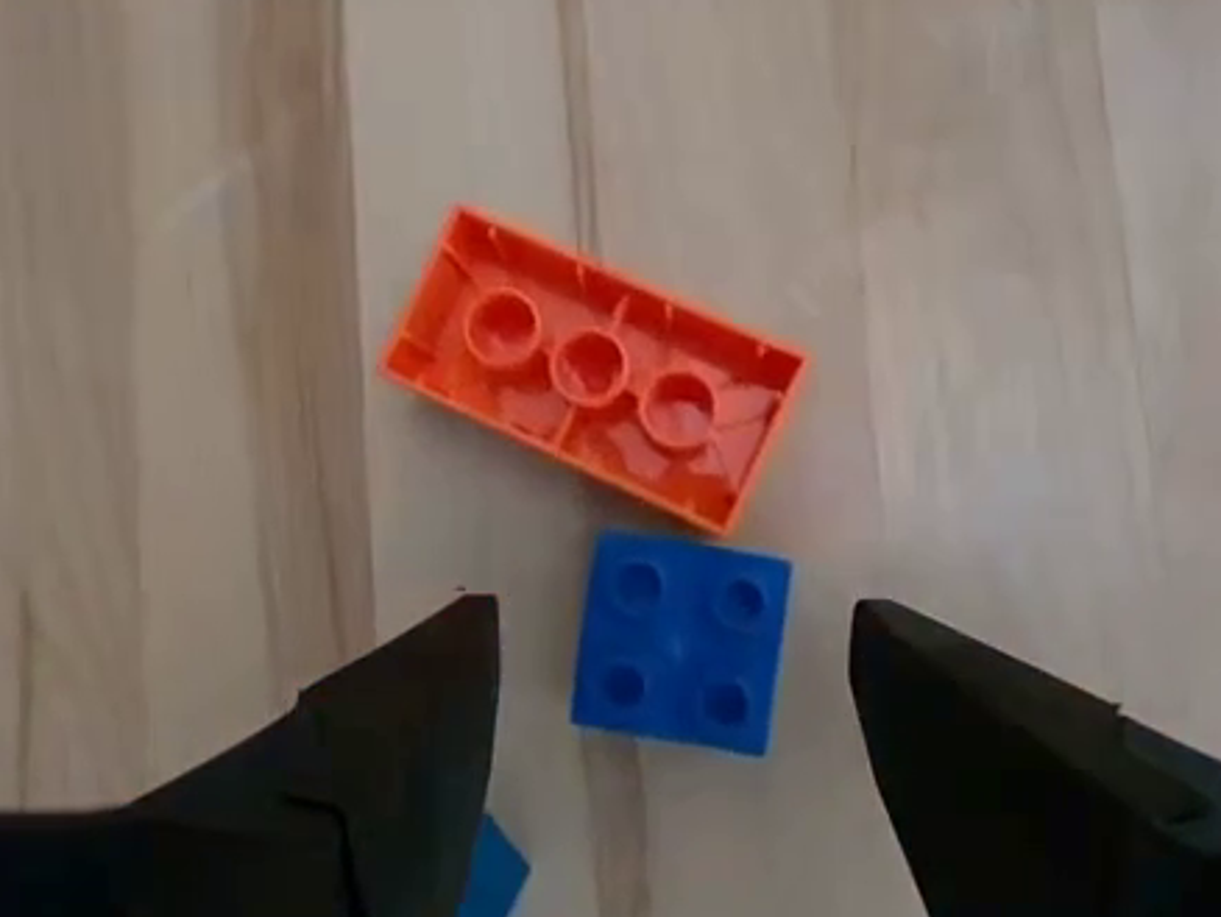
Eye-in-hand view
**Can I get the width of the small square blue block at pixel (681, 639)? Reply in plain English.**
roughly 1.3 in

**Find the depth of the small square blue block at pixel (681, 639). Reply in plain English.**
5.7 in, roughly.

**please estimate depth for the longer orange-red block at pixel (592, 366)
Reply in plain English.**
It's roughly 6.0 in from the lens.

